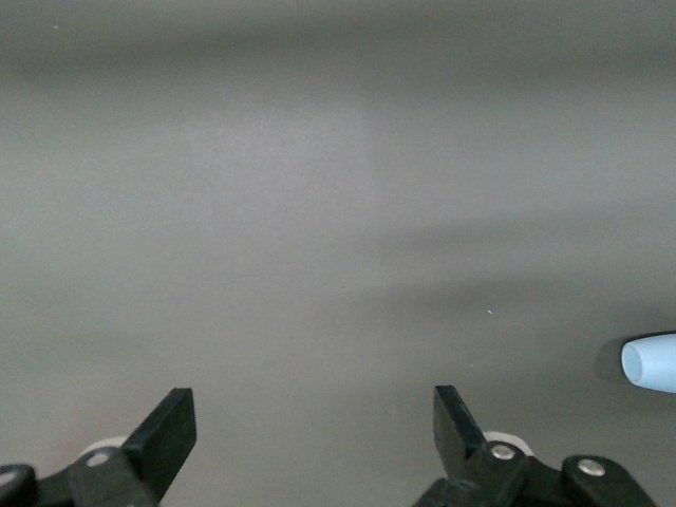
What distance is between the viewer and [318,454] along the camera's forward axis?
1.909ft

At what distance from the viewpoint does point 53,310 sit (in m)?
0.55

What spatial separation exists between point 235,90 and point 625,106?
1.492 ft

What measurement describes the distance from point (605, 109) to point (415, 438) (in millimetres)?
481

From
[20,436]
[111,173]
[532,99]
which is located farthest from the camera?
[20,436]

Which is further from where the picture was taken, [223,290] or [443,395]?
[223,290]

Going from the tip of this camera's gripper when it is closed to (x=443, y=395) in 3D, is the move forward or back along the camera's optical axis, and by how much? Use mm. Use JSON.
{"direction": "back", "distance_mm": 25}

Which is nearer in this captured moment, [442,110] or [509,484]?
[509,484]

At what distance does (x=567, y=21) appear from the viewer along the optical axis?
452 millimetres

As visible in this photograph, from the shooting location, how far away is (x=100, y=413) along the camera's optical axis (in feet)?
1.91

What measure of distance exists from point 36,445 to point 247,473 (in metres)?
0.32

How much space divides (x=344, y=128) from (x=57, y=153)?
359mm

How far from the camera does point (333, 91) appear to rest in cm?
47.8

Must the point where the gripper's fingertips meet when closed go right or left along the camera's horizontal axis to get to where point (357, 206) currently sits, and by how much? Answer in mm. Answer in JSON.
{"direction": "right", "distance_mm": 30}

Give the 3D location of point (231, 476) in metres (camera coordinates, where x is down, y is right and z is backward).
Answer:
(0.321, -0.161, -0.597)

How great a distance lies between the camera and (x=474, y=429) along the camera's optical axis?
11.8 cm

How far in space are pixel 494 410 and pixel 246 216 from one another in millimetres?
421

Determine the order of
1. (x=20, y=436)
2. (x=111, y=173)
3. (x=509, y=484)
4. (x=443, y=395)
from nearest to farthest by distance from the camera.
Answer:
(x=509, y=484)
(x=443, y=395)
(x=111, y=173)
(x=20, y=436)

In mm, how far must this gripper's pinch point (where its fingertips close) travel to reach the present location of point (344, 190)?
367

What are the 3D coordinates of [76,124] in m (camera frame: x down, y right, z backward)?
(-0.164, -0.324, -0.497)

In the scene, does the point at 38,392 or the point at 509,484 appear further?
the point at 38,392

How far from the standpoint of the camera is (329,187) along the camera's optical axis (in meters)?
0.50

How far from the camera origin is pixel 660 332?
524mm

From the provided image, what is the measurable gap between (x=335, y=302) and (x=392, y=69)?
290 mm

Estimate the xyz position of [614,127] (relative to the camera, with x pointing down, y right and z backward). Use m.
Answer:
(-0.153, 0.319, -0.473)

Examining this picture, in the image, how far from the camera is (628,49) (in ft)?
1.49

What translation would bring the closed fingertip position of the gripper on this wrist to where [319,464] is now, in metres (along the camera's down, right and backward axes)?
(0.234, -0.021, -0.421)
